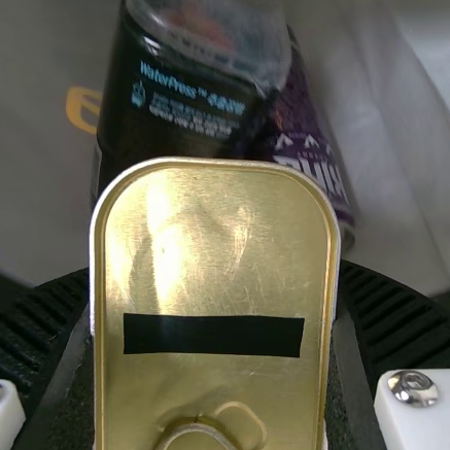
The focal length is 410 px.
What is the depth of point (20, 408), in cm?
6.5
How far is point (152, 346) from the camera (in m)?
0.093
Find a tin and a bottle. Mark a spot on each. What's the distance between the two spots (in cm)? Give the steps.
Tin: pixel (213, 268), depth ≈ 9.3 cm
Bottle: pixel (200, 63), depth ≈ 13.8 cm
Gap in the image plane ≈ 6.8 cm
Depth gap = 13.8 - 9.3 = 4.5 cm
Straight-line distance = sqrt(gap in the image plane^2 + depth gap^2) = sqrt(6.8^2 + 4.5^2) = 8.2 cm
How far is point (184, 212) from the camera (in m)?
0.092
